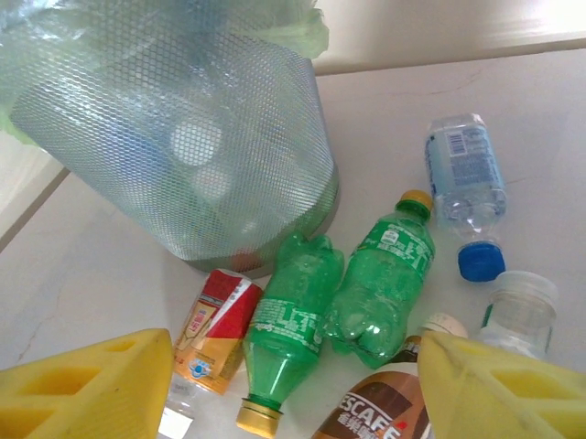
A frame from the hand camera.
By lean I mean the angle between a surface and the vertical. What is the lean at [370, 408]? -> 73°
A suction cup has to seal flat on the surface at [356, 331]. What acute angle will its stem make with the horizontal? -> 43°
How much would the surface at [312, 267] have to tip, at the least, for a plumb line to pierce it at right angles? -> 19°
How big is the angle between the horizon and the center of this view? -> 47°
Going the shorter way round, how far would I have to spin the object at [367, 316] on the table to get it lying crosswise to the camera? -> 62°
